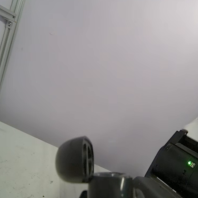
Can you tell me which is farther away, the charging case at 74,163 or the surface at 70,121?
surface at 70,121
The surface at 120,71 or the surface at 85,180, farther from camera?
surface at 120,71
I want the one farther from the camera, the surface at 108,181 or the surface at 96,120.
surface at 96,120
How far from the surface at 85,180 is the charging case at 74,163 in mm? Just the number.
9
What's the length of the vector from the surface at 120,71 to the surface at 120,91 in mm? Just the number.
72
What's the 3D distance the surface at 96,120 to the surface at 160,63 in mm? Just the number.
338
How far back from the lens is the surface at 160,63 in mm? Just the number.
686
